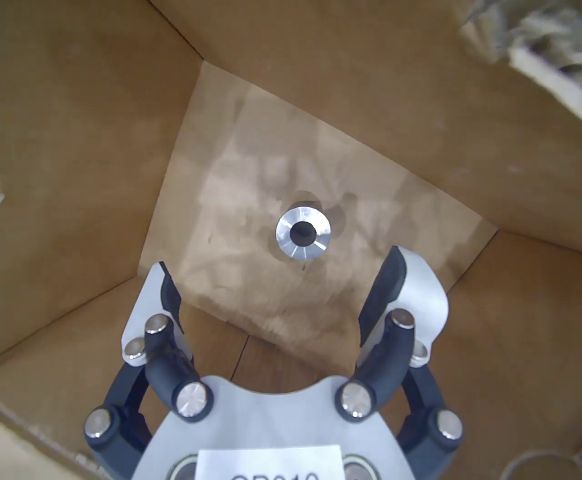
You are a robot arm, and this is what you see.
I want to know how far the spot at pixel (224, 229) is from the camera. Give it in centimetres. Maybe 22.4 centimetres.
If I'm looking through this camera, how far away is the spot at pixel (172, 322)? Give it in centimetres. About 8.8 centimetres.
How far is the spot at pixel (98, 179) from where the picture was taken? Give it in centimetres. Estimated at 14.8 centimetres.
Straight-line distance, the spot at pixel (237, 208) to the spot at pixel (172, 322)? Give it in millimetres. 144 millimetres or so.
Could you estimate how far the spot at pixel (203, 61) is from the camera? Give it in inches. Looks like 7.3 inches.
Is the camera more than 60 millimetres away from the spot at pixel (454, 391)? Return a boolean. True
